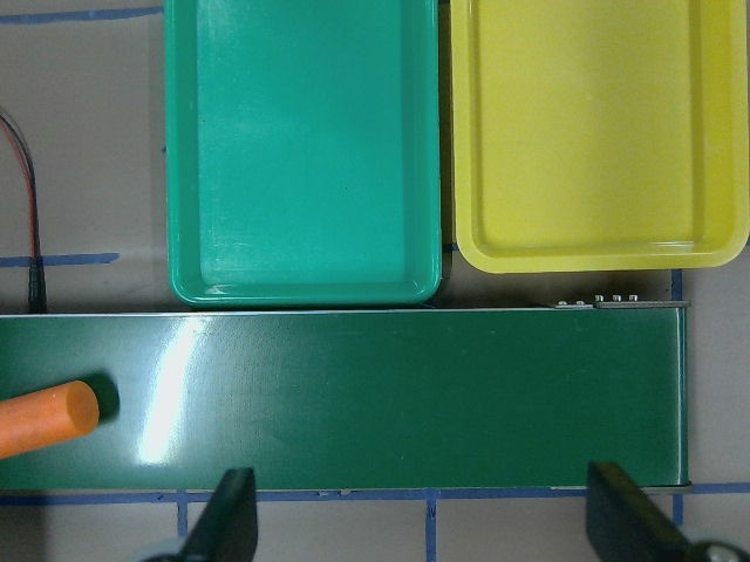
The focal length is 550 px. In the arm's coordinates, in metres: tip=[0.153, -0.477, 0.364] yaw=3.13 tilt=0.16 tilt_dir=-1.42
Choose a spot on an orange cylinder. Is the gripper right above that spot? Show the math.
Orange cylinder: at (55, 415)
Where the gripper would land: (403, 365)
Error right in the picture ≈ -0.282 m
Error up in the picture ≈ -0.031 m
Picture right, in the arm's axes = (cos(yaw), sin(yaw)) = (cos(3.13), sin(3.13)) = (-1.000, 0.012)
Picture up, in the arm's axes = (-sin(yaw), cos(yaw)) = (-0.012, -1.000)
Move = error right × picture right + error up × picture up = -0.282 × (-1.000, 0.012) + (-0.031) × (-0.012, -1.000) = (0.282, 0.028) m
New position = tip + move = (0.153, -0.477) + (0.282, 0.028) = (0.435, -0.449) m
Length of the move = √(0.282² + 0.028²) = 0.283 m
Lined up (within 0.02 m)? 0.283 ≥ 0.02, so no
